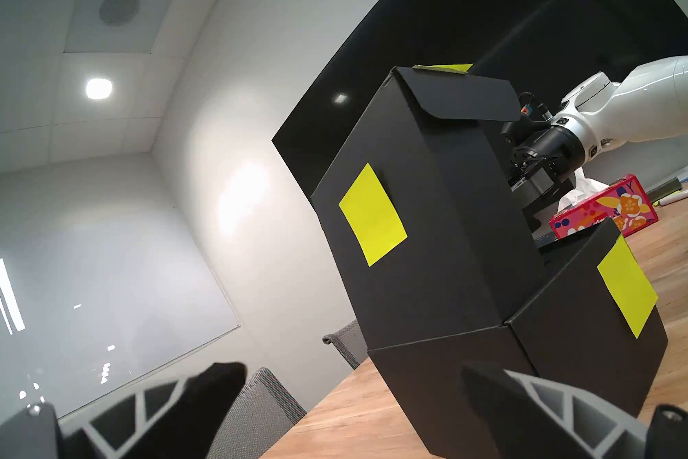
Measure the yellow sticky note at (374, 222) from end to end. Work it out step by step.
Real size ~ 8.0 cm
Edges: (354, 181), (389, 251)
Apparent size = sqrt((389 - 354)**2 + (251 - 181)**2) = 78 px
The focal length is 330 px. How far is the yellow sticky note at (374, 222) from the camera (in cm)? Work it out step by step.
Depth = focal length * real size / apparent size = 330 * 8.0 / 78 = 33.8 cm
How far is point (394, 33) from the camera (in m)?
1.225
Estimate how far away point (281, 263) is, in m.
2.207
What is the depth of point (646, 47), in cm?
79.2
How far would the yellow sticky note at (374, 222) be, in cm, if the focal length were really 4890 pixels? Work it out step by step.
Depth = focal length * real size / apparent size = 4890 * 8.0 / 78 = 501.5 cm
